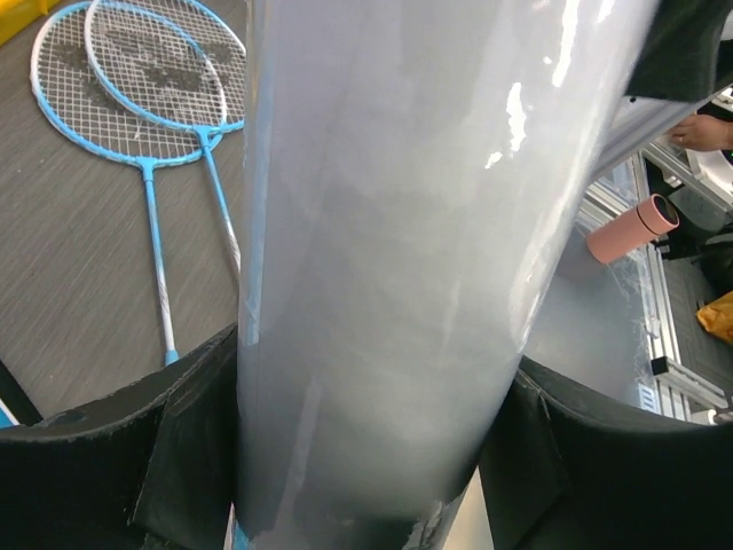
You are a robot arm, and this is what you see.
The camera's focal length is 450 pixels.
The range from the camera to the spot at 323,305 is 3.0 in.
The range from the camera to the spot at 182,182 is 19.1 in.
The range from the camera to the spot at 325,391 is 3.2 in.
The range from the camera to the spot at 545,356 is 25.1 in.
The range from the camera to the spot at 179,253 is 17.7 in.
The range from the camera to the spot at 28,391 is 13.5 in.
